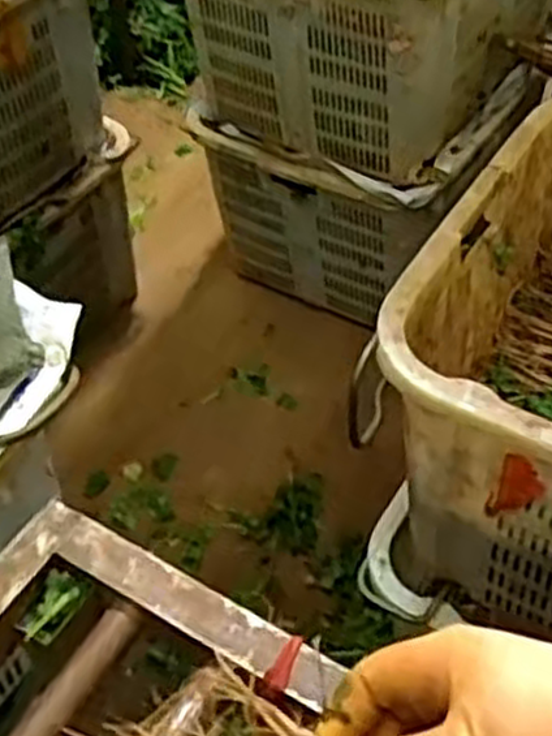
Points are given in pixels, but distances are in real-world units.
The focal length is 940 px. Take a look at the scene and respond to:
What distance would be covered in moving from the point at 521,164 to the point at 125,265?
3.112ft

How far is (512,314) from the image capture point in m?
1.046

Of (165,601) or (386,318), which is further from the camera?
(386,318)

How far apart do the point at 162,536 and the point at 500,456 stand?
0.819m

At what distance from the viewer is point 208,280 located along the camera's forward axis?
1.821 meters

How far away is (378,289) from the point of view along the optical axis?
163.9 cm

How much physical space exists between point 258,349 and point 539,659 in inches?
53.30

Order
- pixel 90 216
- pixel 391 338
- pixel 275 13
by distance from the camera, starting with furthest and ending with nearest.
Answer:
pixel 90 216
pixel 275 13
pixel 391 338

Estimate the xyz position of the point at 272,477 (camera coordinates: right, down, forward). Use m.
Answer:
(-0.002, 0.171, 1.534)

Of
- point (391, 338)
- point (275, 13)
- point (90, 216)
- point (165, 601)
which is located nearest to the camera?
point (165, 601)

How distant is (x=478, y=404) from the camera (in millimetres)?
702

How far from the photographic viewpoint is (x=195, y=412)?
1660mm

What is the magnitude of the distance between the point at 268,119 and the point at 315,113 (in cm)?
9.8

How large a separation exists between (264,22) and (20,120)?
38.3 cm

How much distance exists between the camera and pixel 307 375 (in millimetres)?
1687

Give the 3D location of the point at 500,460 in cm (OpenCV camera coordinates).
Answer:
(18.5, 7.5, 76.6)

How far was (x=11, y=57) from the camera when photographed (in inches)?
51.99

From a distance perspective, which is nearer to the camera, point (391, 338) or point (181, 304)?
point (391, 338)

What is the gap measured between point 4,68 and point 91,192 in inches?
10.65

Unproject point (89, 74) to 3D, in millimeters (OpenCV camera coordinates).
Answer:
(-292, -463, 1488)

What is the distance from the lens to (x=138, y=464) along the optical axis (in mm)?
1572

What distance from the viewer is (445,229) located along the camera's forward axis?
83.1 cm

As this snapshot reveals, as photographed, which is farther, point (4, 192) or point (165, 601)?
point (4, 192)
